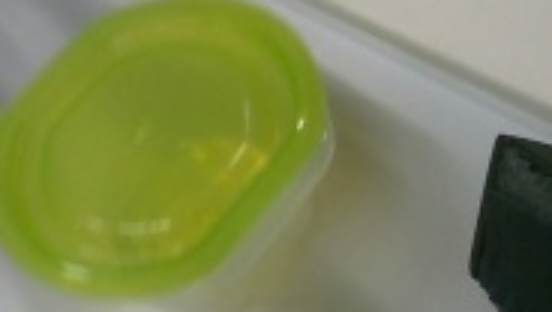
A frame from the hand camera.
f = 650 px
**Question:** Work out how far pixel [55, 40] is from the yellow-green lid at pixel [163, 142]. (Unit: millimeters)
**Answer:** approx 162 millimeters

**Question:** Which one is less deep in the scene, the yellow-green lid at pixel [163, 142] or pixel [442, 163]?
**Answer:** The closer one is the yellow-green lid at pixel [163, 142].

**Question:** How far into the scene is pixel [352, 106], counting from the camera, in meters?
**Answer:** Around 0.247 meters.

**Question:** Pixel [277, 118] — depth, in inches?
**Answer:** It's roughly 7.0 inches from the lens.

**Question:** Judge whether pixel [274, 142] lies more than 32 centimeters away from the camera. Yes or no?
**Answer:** no

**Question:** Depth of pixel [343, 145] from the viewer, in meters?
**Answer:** I'd say 0.239 meters.

